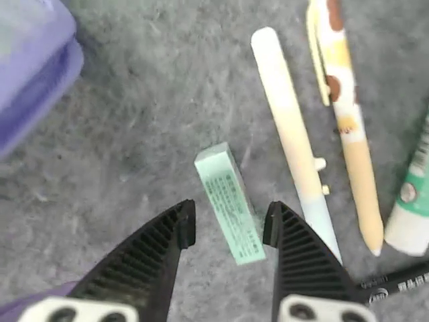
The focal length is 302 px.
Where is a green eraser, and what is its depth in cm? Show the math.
Pixel: (231, 202)
Endpoints: (209, 147), (257, 260)
Apparent span = sqrt((257 - 209)^2 + (260 - 147)^2) = 123 px
Real span ≈ 6.0 cm
Depth = focal length * real span / apparent span = 302 * 6.0 / 123 = 14.7 cm
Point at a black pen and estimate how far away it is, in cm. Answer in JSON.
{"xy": [396, 285], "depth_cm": 16.8}
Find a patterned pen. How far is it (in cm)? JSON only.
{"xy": [343, 100], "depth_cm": 13.5}
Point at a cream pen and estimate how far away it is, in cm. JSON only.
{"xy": [294, 144], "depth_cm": 14.1}
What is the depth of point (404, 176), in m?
0.158
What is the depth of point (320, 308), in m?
0.073
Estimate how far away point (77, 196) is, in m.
0.154
